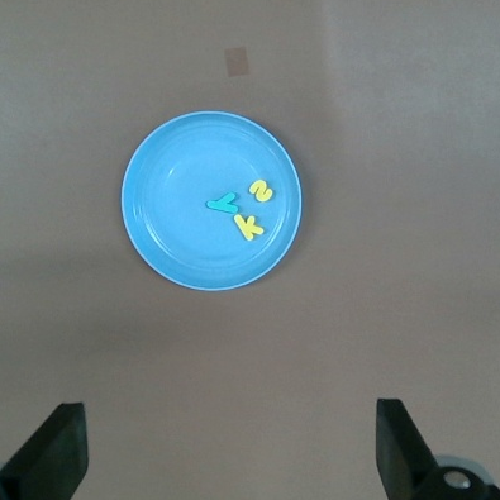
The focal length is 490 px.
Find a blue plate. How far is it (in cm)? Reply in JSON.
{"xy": [174, 225], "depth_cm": 56.2}
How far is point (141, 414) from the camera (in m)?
0.597
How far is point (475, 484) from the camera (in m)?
0.102
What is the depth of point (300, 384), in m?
0.593
